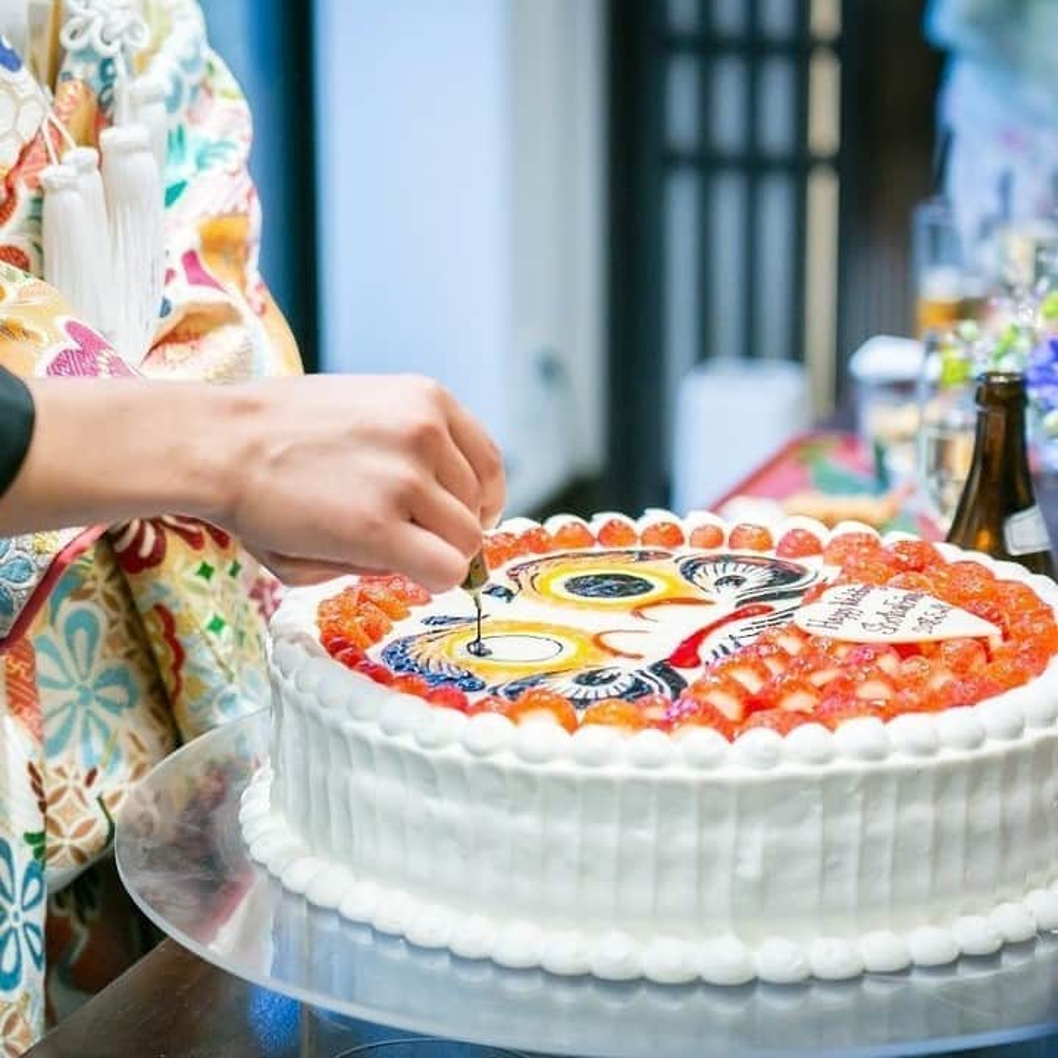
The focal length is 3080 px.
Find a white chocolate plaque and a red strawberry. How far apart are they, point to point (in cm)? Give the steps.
White chocolate plaque: at (888, 616), depth ≈ 125.2 cm
Red strawberry: at (842, 710), depth ≈ 115.9 cm
Offset across the image ≈ 4.3 cm
Depth offset = 125.2 - 115.9 = 9.3 cm
Straight-line distance = sqrt(offset across the image^2 + depth offset^2) = sqrt(4.3^2 + 9.3^2) = 10.2 cm
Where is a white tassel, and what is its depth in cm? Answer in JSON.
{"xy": [132, 237], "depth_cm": 141.6}
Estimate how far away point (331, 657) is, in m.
1.230
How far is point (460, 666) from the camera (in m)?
1.220
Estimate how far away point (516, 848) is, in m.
1.148
